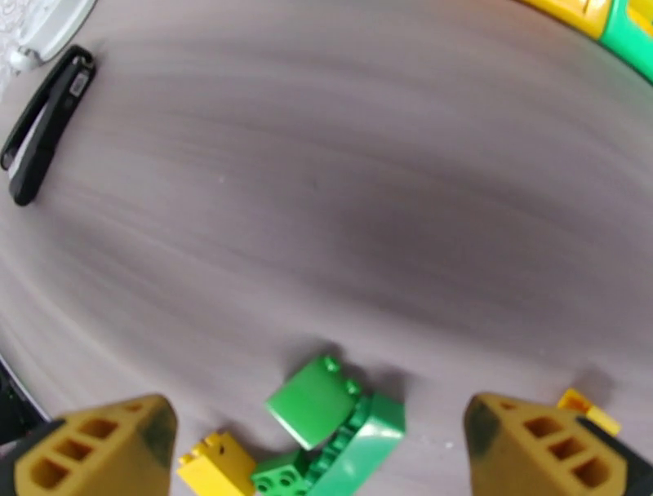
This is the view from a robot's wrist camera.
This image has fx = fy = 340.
[INFO] forward gap from the jaw tips along the approach axis to the green brick at pixel (311,405): 1.5 inches
